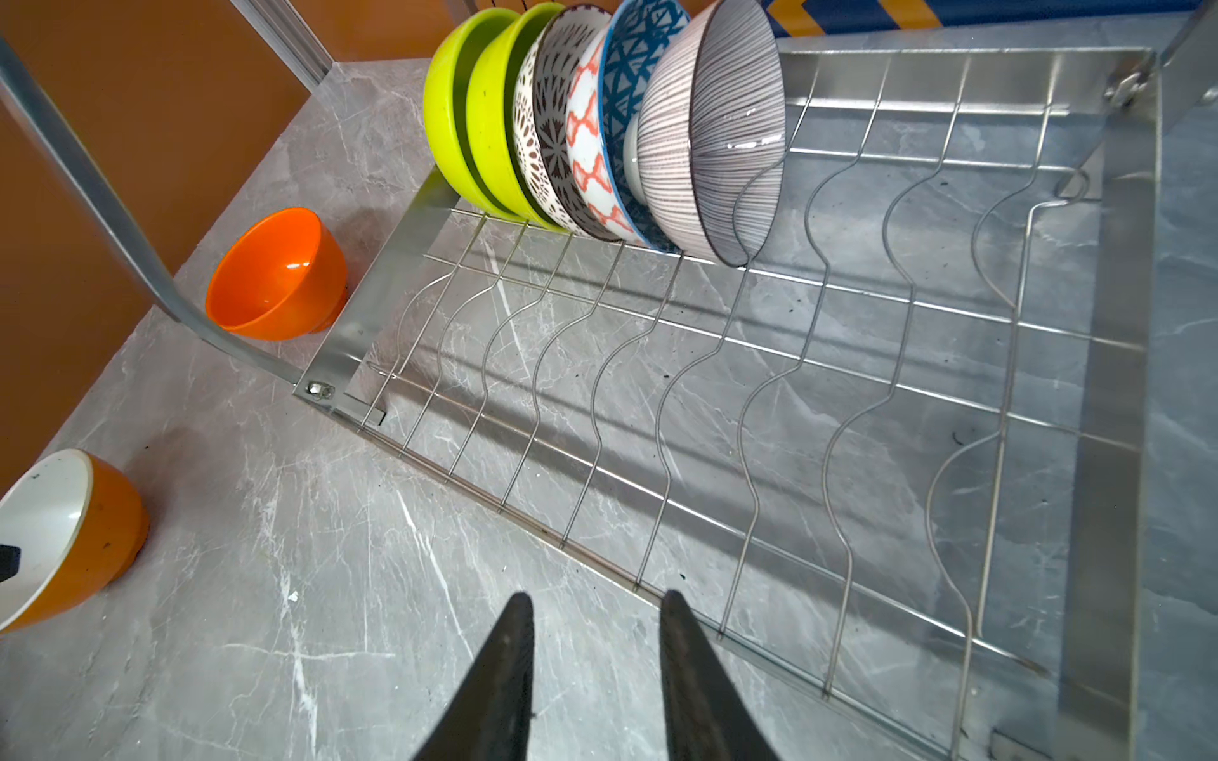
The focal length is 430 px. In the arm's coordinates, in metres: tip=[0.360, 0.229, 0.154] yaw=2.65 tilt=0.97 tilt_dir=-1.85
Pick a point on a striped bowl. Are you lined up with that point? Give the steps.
Striped bowl: at (713, 132)
Spot straight below the gripper: (679, 610)
Error right in the picture: about 0.047 m
Error up in the picture: about 0.236 m
Picture right, in the arm's axes = (cos(yaw), sin(yaw)) = (cos(2.65), sin(2.65)) = (-0.882, 0.472)
Picture up, in the arm's axes = (-sin(yaw), cos(yaw)) = (-0.472, -0.882)
Move = error right * picture right + error up * picture up = 0.047 * (-0.882, 0.472) + 0.236 * (-0.472, -0.882) = (-0.153, -0.186) m
Goal = tip + move = (0.360, 0.229) + (-0.153, -0.186) = (0.207, 0.043) m
Distance to move = sqrt((-0.153)^2 + (-0.186)^2) = 0.241 m
Lined up (within 0.02 m)? 0.241 >= 0.02, so no
